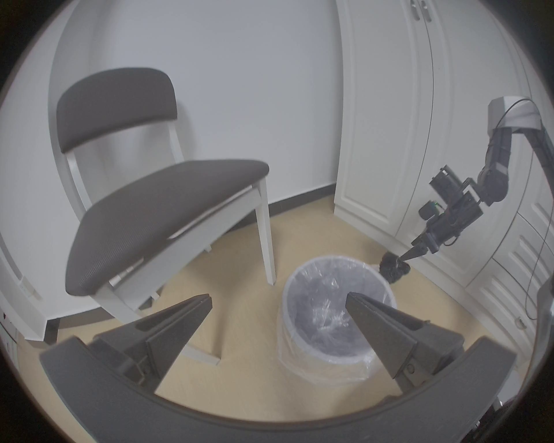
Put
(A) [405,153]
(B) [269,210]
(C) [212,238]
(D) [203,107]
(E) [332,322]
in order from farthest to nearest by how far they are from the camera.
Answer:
(B) [269,210]
(D) [203,107]
(A) [405,153]
(E) [332,322]
(C) [212,238]

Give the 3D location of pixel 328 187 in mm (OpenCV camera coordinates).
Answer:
(395, -265, 1086)

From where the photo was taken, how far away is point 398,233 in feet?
1.810

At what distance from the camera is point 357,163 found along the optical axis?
2.066 feet

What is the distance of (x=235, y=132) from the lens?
1.955 feet

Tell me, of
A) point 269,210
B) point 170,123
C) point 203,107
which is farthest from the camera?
point 269,210

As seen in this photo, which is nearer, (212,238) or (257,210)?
(212,238)

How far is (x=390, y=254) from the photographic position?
415 mm

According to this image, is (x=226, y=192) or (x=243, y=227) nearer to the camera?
(x=226, y=192)

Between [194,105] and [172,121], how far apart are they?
0.142 metres

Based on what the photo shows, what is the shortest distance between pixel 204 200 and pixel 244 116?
593 mm

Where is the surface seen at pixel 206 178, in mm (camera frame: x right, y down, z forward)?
(-123, -76, 239)

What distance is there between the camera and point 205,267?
62.3 centimetres

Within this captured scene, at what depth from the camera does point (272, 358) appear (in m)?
0.332

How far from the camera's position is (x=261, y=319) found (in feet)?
1.422

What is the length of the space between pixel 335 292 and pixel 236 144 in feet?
2.275

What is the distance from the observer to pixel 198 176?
25.3cm

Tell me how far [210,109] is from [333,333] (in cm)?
88.2

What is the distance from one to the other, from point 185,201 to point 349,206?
2.562 feet

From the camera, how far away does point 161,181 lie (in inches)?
10.23

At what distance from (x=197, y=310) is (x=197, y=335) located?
1.612 ft

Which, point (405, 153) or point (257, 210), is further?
point (405, 153)

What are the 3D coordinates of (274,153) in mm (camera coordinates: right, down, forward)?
(-14, -359, 747)
